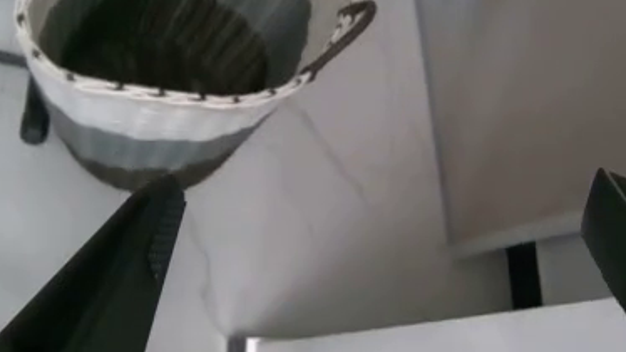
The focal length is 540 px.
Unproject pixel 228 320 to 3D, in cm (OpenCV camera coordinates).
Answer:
(-15.2, 26.6, 99.2)

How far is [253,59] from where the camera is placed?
103.3cm

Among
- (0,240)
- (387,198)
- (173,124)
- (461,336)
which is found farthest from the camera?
(387,198)

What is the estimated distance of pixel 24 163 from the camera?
0.904m

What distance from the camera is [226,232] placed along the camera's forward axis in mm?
1041

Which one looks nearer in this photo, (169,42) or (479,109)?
(169,42)

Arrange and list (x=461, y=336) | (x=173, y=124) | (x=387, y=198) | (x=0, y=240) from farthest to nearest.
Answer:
(x=387, y=198), (x=0, y=240), (x=173, y=124), (x=461, y=336)

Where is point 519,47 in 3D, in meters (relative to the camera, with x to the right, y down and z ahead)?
(0.483, -0.298, 1.241)

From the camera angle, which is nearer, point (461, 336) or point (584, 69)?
point (461, 336)

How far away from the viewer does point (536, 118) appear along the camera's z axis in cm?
117.7

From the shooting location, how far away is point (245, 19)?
1011 millimetres

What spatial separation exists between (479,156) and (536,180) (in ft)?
0.539

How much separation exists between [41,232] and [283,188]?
0.451 metres

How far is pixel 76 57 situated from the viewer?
0.905 meters

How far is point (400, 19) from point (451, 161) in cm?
41.4

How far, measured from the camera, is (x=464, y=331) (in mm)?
506

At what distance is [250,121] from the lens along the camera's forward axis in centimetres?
68.3

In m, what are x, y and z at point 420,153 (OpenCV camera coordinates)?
(0.275, -0.056, 1.351)

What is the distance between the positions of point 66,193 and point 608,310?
826 millimetres

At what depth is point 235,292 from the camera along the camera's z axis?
1.014 meters

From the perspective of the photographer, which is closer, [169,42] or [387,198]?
[169,42]

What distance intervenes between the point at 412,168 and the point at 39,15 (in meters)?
0.921

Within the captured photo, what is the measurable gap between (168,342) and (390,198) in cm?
59.2
